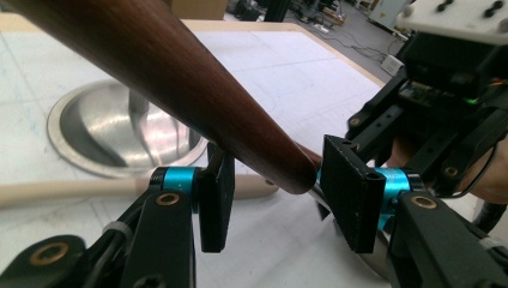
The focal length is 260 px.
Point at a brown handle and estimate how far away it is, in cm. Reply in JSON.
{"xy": [127, 34], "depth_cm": 5.2}
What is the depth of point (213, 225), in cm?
8.0
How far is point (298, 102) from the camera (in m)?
0.410
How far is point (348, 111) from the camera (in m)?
0.447
